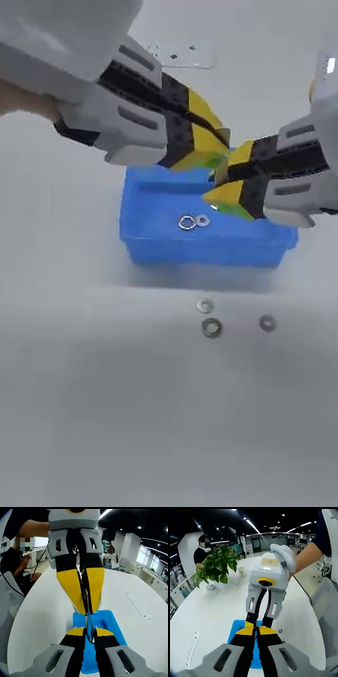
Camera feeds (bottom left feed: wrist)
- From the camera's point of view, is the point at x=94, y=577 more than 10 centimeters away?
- No
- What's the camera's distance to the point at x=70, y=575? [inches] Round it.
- ~3 inches
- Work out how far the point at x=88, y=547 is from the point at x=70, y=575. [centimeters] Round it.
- ~5 centimeters
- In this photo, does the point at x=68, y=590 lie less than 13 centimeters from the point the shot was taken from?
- Yes
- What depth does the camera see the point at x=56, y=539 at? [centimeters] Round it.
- ~8 centimeters
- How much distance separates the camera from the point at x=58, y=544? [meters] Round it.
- ~0.08 meters
